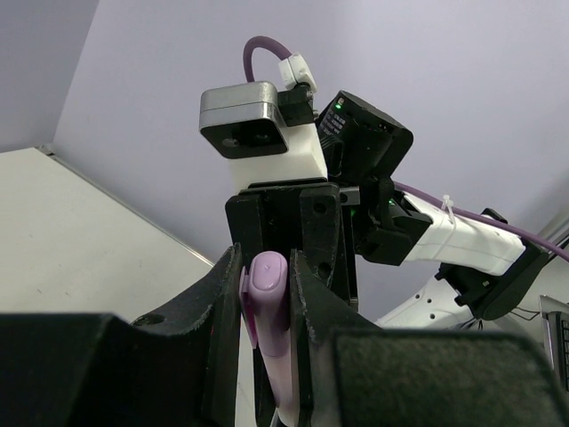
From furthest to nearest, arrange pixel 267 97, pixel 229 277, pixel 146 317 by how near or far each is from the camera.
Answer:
pixel 267 97
pixel 229 277
pixel 146 317

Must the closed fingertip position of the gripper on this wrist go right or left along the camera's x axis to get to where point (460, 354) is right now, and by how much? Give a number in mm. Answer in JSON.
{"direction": "right", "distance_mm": 22}

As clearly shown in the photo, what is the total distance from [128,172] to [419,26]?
68.3cm

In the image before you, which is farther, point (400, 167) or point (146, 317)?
point (400, 167)

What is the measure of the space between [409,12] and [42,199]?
76.4 cm

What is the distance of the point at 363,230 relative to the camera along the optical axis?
299mm

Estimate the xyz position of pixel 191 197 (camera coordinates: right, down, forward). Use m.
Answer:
(-0.212, -0.041, 0.807)

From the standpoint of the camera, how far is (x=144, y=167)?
803 mm

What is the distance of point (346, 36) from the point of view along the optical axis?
651mm

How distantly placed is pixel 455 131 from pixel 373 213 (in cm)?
48.9

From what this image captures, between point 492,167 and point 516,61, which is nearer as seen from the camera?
point 516,61

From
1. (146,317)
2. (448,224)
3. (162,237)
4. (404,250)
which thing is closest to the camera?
(146,317)

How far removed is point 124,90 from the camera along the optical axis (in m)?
0.750

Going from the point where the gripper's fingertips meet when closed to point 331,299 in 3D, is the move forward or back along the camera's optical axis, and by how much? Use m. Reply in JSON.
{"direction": "back", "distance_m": 0.057}

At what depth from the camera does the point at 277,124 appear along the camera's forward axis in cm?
17.5

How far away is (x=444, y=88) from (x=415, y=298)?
0.408 meters

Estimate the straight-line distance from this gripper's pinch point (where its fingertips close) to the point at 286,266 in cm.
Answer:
2.2

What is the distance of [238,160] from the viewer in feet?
0.676

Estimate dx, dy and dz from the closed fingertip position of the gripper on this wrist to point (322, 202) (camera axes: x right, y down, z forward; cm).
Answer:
(2.7, -2.5, 3.5)

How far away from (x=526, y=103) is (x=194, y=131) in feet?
2.159

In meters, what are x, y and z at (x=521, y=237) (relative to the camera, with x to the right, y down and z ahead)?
(0.282, 0.025, 0.408)

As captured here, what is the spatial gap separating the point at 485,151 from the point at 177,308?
0.748m

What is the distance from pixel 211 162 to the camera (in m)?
0.772

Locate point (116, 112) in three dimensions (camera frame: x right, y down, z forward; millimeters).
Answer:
(-373, -230, 771)

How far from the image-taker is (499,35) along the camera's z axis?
0.615 metres

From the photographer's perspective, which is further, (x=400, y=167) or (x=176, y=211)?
(x=176, y=211)

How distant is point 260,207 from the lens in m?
0.196
